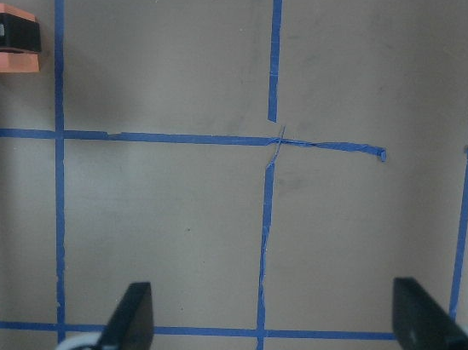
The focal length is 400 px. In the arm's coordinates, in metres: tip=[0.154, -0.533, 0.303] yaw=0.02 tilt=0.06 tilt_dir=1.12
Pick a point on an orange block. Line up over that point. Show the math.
Orange block: at (4, 62)
Going straight down, the gripper lands at: (246, 182)
Offset right in the image ≈ -0.234 m
Offset up in the image ≈ 0.133 m
Image right, in the arm's axes = (cos(yaw), sin(yaw)) = (cos(0.02), sin(0.02)) = (1.000, 0.020)
Image up, in the arm's axes = (-sin(yaw), cos(yaw)) = (-0.020, 1.000)
Move = offset right · image right + offset up · image up = -0.234 · (1.000, 0.020) + 0.133 · (-0.020, 1.000) = (-0.237, 0.128) m
Target = tip + move = (0.154, -0.533) + (-0.237, 0.128) = (-0.083, -0.405) m
Length of the move = √((-0.237)² + 0.128²) = 0.269 m
Lined up already (within 0.02 m)? 0.269 ≥ 0.02, so no
